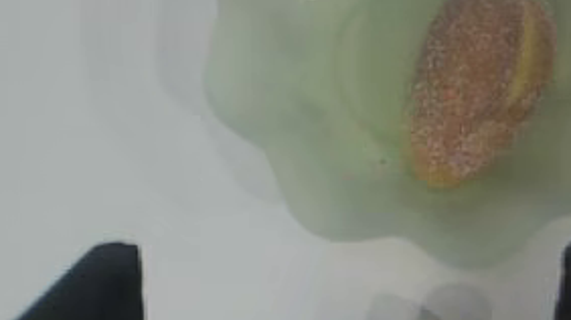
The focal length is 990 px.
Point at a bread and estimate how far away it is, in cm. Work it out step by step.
Pixel: (484, 63)
Endpoints: (422, 49), (532, 108)
Span in pixels = sqrt((532 - 422)^2 + (108 - 49)^2) = 125 px
Real span ≈ 5.7 cm
Depth = focal length * real span / span in pixels = 990 * 5.7 / 125 = 45.1 cm
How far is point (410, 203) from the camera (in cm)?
47.2
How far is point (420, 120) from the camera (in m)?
0.46
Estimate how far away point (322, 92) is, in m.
0.51
